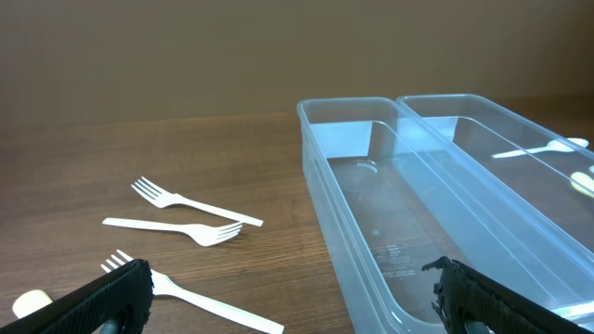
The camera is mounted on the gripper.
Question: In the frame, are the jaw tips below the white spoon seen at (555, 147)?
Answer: Yes.

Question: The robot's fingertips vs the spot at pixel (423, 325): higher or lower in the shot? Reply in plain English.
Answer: The robot's fingertips are higher in the shot.

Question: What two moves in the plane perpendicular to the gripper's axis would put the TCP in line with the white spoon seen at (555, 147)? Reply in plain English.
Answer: It's 0.278 m right and 0.049 m down.

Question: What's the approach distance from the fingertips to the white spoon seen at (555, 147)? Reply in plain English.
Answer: The white spoon seen at (555, 147): 0.229 m.

